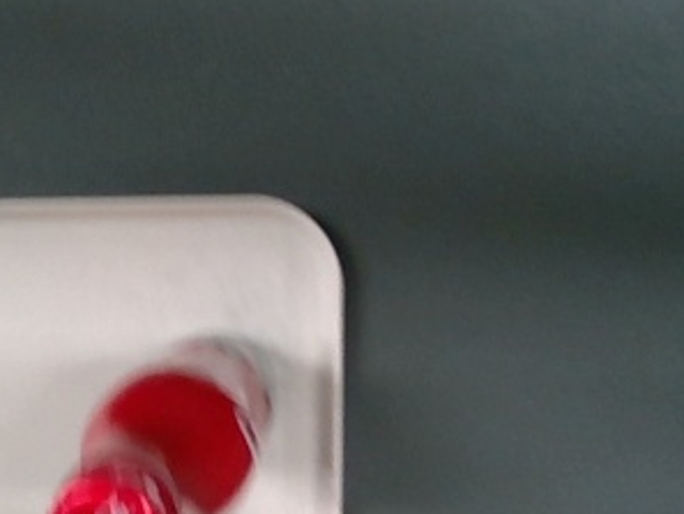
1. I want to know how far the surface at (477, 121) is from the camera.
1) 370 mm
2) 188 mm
1
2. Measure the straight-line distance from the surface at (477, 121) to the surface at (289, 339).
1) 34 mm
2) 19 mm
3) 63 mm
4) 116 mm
4
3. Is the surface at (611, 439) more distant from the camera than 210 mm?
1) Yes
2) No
1
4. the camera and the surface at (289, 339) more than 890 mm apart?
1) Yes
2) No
2
